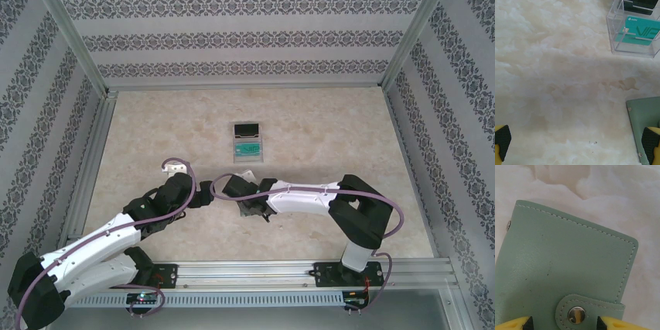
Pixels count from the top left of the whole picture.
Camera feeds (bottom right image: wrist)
The card holder located at (556, 267) lies roughly 3 cm from the fingertips.
In this image, the depth of the snap located at (576, 315) is roughly 10 cm.
